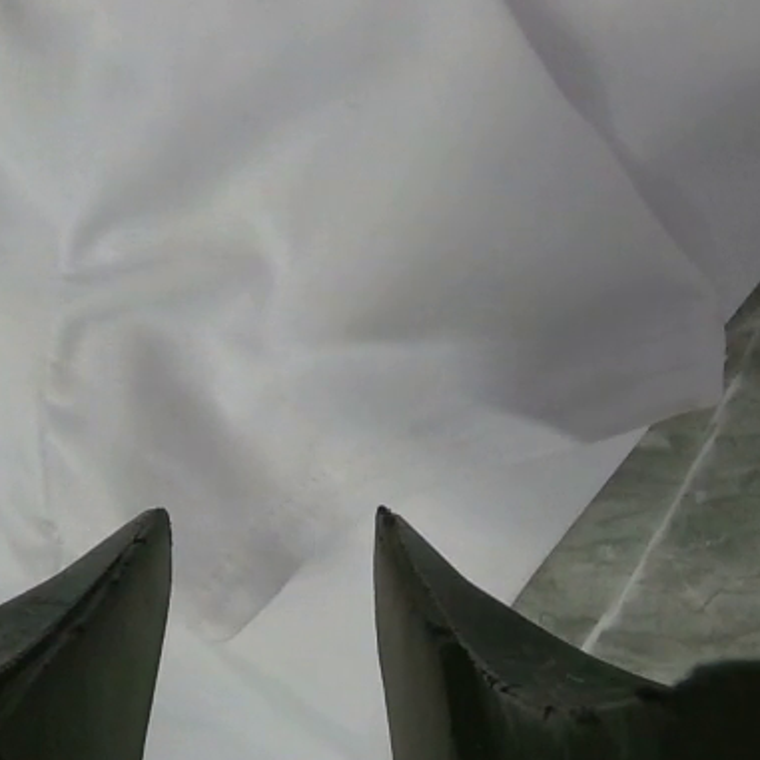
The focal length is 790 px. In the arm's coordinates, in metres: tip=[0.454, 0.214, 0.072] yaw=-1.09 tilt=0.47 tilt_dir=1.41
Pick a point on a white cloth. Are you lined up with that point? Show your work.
White cloth: at (266, 246)
Where the gripper would land: (356, 397)
Gap right in the image ≈ -0.022 m
Gap up in the image ≈ 0.035 m
Image right, in the arm's axes = (cos(yaw), sin(yaw)) = (cos(-1.09), sin(-1.09)) = (0.462, -0.887)
Image up, in the arm's axes = (-sin(yaw), cos(yaw)) = (0.887, 0.462)
Move = gap right · image right + gap up · image up = -0.022 · (0.462, -0.887) + 0.035 · (0.887, 0.462) = (0.021, 0.036) m
Target = tip + move = (0.454, 0.214) + (0.021, 0.036) = (0.475, 0.250) m
Length of the move = √(0.021² + 0.036²) = 0.042 m
Lined up (within 0.02 m)? 0.042 ≥ 0.02, so no
